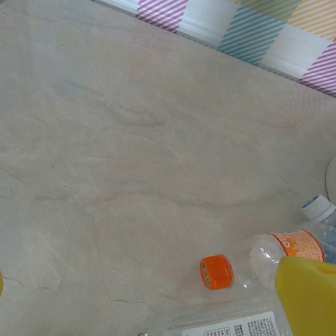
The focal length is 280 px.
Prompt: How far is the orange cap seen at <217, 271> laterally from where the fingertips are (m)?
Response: Roughly 0.074 m right.

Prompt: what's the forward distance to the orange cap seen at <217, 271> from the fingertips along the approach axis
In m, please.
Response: Estimated 0.115 m.

